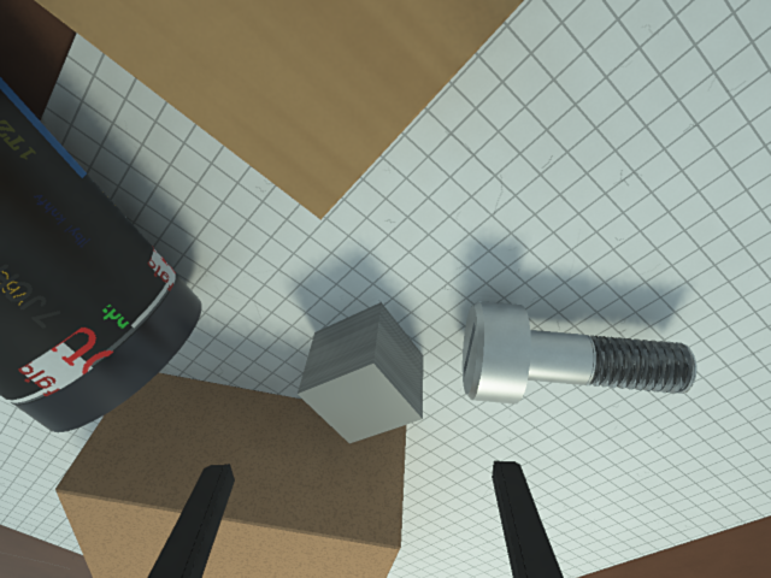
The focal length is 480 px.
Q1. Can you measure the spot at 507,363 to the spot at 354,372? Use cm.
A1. 5.4

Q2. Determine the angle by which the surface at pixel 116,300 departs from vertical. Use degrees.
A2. 21

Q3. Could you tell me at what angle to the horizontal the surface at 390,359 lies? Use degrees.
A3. 90

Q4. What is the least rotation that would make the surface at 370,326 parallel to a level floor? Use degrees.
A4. 90

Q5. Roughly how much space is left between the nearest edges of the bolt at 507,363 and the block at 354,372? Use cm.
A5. 1.7

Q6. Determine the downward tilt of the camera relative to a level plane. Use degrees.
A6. 53

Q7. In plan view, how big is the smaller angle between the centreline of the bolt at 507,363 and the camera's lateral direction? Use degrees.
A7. 3

